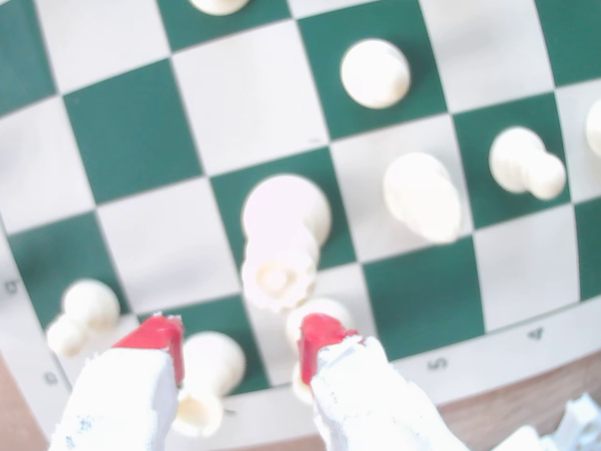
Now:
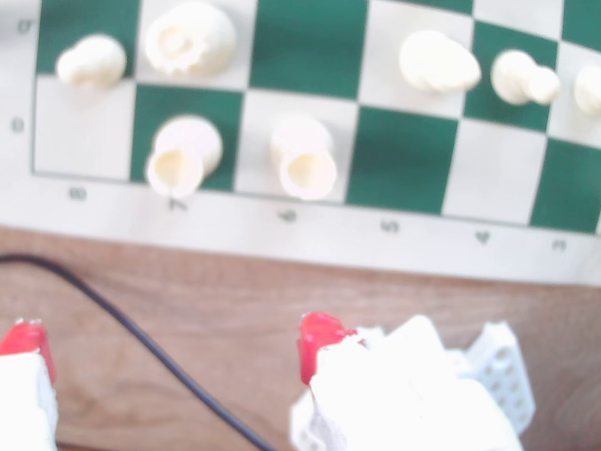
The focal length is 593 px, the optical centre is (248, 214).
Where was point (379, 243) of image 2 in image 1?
[431, 383]
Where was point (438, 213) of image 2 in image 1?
[484, 332]
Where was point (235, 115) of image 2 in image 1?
[242, 318]
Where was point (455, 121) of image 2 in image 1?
[469, 237]
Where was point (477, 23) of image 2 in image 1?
[455, 117]
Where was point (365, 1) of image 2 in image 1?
[326, 149]
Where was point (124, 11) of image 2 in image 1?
[92, 248]
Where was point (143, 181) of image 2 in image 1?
hidden
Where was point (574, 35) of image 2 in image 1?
[568, 73]
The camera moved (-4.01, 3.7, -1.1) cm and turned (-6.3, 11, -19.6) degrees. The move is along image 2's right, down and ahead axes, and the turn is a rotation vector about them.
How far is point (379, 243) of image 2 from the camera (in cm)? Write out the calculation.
In image 1: (431, 383)
Lens distortion: too large to triangulate
Depth by eye ≈ 20.8 cm
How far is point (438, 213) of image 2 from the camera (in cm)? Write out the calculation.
In image 1: (484, 332)
Lens distortion: too large to triangulate
Depth by eye ≈ 20.4 cm
